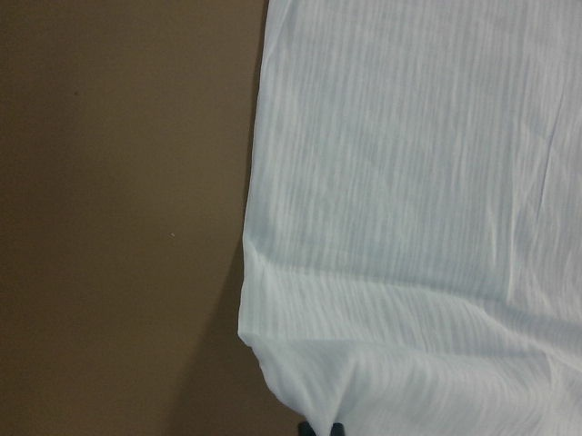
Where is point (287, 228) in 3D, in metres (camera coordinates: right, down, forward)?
(-0.002, 0.004, 0.228)

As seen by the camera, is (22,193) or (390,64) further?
(390,64)

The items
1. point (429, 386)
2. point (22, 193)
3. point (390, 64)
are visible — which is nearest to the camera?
point (429, 386)

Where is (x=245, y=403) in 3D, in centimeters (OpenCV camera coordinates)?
(-2.4, 9.6, 22.2)

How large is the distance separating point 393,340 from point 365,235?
0.195ft

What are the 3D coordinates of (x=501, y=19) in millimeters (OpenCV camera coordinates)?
(124, -119, 249)

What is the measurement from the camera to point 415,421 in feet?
0.606

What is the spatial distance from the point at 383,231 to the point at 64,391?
184 mm

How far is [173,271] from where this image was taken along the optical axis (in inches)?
8.66

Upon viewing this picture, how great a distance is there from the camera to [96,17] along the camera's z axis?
21.9 centimetres

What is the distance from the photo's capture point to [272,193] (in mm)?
226

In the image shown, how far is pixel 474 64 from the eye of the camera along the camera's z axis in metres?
0.246

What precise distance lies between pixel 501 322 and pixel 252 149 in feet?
0.559

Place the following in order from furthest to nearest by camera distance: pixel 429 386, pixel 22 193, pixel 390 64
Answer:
1. pixel 390 64
2. pixel 22 193
3. pixel 429 386

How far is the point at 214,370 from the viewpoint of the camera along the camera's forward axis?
221 millimetres

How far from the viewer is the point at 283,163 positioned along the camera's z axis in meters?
0.228

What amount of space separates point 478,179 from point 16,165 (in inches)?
9.74

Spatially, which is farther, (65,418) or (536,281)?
(536,281)

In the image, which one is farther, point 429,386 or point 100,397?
point 100,397

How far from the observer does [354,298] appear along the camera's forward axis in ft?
0.758

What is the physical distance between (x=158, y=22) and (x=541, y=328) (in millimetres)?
273

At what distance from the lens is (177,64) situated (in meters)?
0.224

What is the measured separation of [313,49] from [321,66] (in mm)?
10
